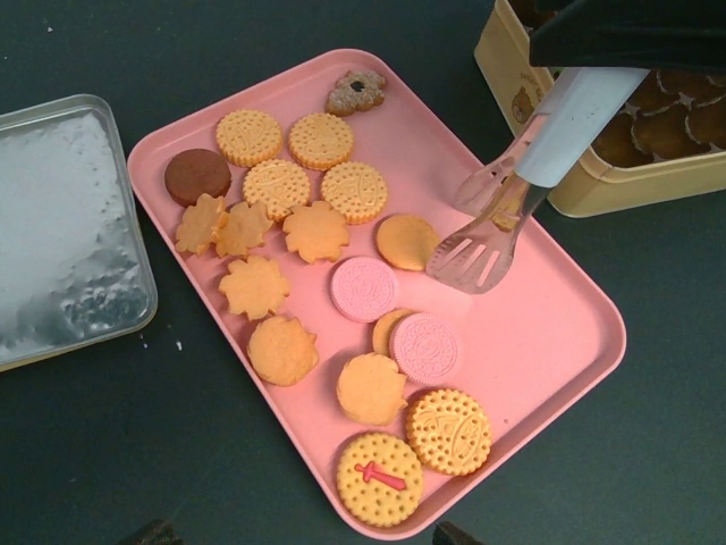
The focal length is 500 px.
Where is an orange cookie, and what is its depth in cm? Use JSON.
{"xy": [321, 133], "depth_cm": 35.9}
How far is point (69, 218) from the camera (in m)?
0.328
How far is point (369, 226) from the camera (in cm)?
34.0
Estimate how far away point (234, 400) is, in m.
0.292
